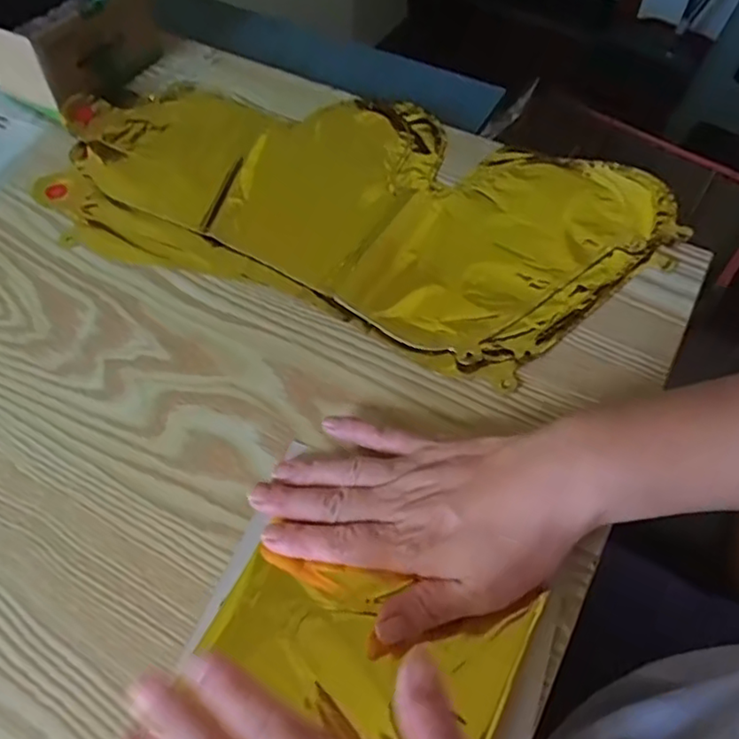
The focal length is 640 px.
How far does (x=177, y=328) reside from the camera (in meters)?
0.42

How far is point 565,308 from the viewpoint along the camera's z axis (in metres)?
0.42

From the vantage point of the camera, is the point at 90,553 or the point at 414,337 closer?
the point at 90,553

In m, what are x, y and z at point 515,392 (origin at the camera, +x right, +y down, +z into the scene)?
(0.089, 0.014, 0.391)

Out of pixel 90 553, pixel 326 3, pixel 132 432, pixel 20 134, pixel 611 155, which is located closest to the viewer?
pixel 90 553

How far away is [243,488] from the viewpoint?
357 mm

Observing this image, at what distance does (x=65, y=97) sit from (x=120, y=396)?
0.29 m

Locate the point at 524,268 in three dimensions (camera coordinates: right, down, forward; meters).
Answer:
(0.106, -0.069, 0.438)

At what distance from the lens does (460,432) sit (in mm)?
376

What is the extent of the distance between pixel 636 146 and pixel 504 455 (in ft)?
2.60

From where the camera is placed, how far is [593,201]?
18.65 inches

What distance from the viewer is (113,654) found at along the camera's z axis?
0.31 meters

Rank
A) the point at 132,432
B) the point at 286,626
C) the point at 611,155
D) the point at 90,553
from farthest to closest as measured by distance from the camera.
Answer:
1. the point at 611,155
2. the point at 132,432
3. the point at 90,553
4. the point at 286,626

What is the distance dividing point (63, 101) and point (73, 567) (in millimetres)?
390

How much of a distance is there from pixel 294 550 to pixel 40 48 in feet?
1.45

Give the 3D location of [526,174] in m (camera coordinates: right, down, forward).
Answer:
(0.120, -0.149, 0.489)

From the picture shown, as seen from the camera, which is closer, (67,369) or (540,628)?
(540,628)

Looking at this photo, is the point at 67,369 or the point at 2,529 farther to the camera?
the point at 67,369

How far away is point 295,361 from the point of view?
0.41 meters

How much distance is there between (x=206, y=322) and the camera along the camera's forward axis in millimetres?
422

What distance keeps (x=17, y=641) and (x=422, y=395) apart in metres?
0.25

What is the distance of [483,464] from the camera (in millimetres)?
310

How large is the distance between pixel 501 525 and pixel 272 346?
190 mm
